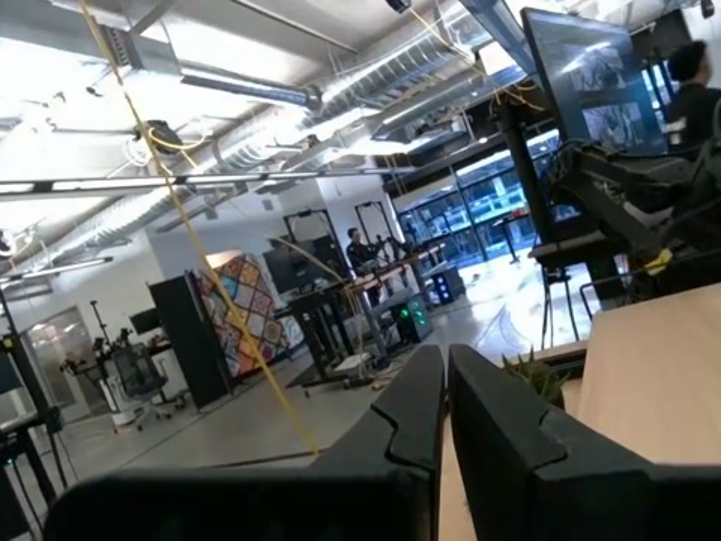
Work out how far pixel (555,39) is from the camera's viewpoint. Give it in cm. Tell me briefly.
The distance between the lens and pixel (555,39) is 113.8 cm.
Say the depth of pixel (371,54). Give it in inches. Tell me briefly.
The distance from the camera to pixel (371,54) is 180.0 in.
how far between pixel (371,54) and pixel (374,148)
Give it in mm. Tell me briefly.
In the real scene, pixel (371,54) and pixel (374,148) are separated by 1378 mm, point to point.
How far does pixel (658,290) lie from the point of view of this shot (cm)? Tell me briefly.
In this image, the depth of pixel (658,290) is roughly 64.0 cm.
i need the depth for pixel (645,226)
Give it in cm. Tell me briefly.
Seen from the camera, pixel (645,226) lies at a depth of 64.9 cm.
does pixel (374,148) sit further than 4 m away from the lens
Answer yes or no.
yes
